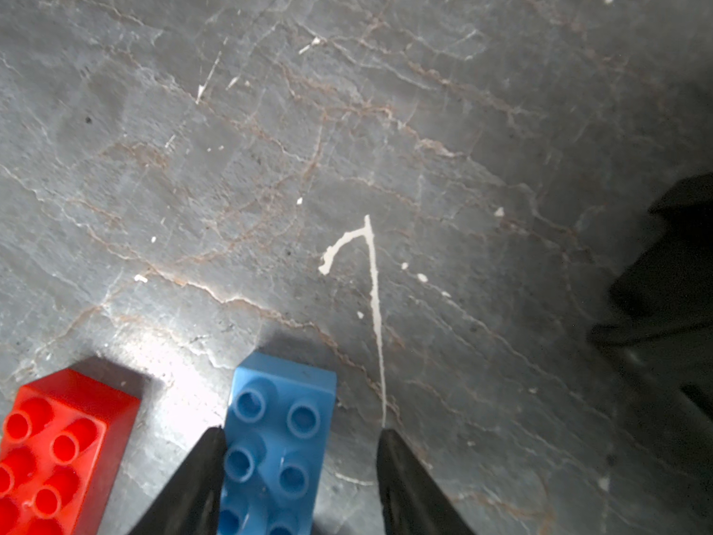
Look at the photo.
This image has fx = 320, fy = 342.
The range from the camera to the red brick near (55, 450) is 8 centimetres.
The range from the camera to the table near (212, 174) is 11 centimetres.
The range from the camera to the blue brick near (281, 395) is 9 centimetres.
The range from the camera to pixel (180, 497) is 6 centimetres.
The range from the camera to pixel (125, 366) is 11 centimetres.
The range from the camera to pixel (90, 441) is 9 centimetres.
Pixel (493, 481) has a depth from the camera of 12 centimetres.
